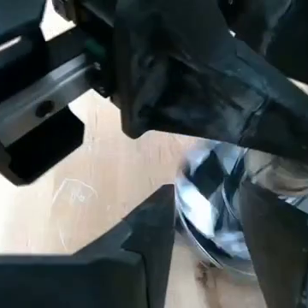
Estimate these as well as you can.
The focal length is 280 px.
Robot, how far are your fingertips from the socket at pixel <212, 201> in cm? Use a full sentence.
Right now, the socket at pixel <212, 201> is 7.8 centimetres from the gripper tips.
